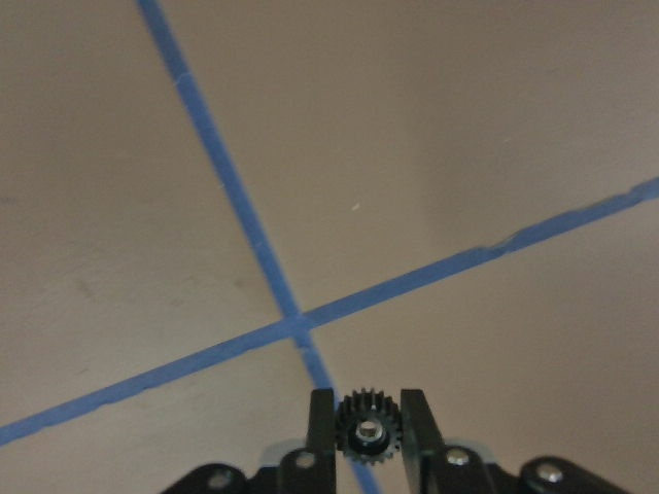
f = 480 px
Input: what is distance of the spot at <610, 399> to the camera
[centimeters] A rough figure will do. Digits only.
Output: 27
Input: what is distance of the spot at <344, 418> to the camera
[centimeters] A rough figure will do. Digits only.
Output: 14
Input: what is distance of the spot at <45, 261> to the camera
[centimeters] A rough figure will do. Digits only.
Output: 25
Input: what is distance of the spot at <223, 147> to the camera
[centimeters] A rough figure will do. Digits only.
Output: 24
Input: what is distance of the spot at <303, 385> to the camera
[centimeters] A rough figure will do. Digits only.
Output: 26
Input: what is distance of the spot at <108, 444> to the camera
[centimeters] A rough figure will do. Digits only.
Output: 27
